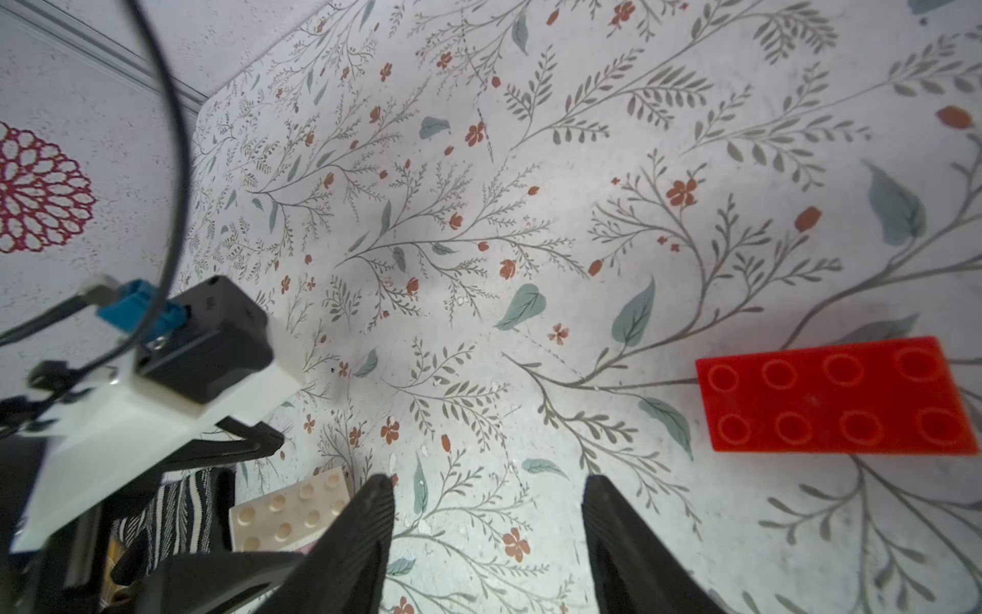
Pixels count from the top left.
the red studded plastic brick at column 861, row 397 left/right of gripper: right
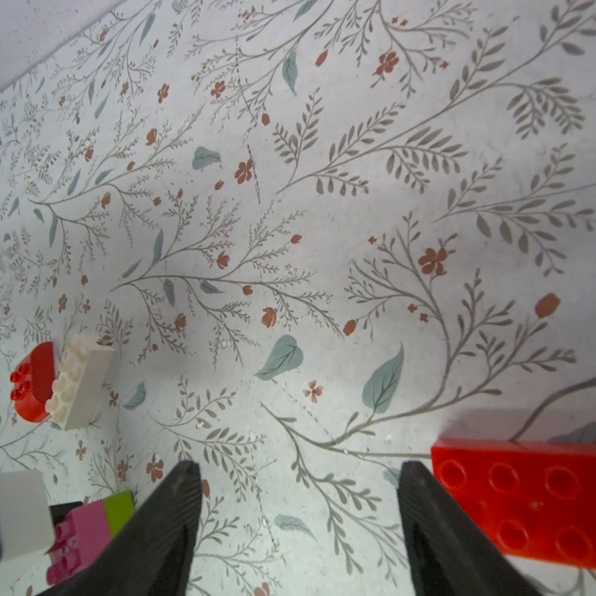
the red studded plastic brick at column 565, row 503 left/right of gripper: right
